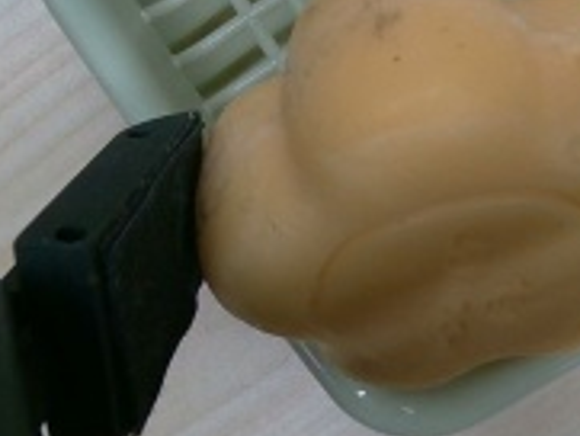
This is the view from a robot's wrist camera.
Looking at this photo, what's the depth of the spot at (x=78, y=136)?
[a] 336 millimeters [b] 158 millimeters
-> [b] 158 millimeters
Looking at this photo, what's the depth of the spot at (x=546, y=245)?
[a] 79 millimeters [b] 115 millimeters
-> [a] 79 millimeters
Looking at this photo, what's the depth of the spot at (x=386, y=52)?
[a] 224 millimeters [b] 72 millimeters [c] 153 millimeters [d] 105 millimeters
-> [b] 72 millimeters
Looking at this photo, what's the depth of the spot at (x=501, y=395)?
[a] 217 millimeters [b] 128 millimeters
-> [b] 128 millimeters
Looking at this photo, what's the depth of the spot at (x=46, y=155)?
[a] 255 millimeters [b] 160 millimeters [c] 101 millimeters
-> [b] 160 millimeters
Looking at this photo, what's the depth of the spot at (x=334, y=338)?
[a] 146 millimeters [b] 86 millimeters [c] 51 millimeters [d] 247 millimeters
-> [b] 86 millimeters
